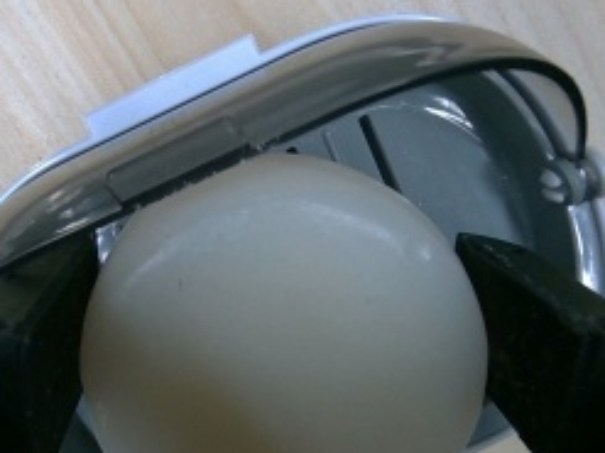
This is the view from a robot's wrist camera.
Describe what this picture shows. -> Two dark gripper fingers are on either side of a smooth, pale, rounded object at an open grey container with a lid, on a light wood-look surface.
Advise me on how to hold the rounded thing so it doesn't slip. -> Grip both sides evenly and gently.
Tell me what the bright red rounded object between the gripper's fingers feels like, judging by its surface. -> The rounded object between the fingers is pale off-white rather than red, and its surface looks smooth.
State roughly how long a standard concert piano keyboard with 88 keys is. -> An 88-key piano keyboard is roughly 1.2 metres long.
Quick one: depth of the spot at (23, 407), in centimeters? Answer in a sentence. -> The depth is 6.2 centimeters.
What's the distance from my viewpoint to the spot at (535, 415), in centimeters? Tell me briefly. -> Roughly 8.1 centimeters from the viewpoint.
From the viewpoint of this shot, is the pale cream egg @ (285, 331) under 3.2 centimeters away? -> no
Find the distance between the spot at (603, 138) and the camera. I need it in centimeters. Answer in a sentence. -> Its depth is about 15.3 centimeters.
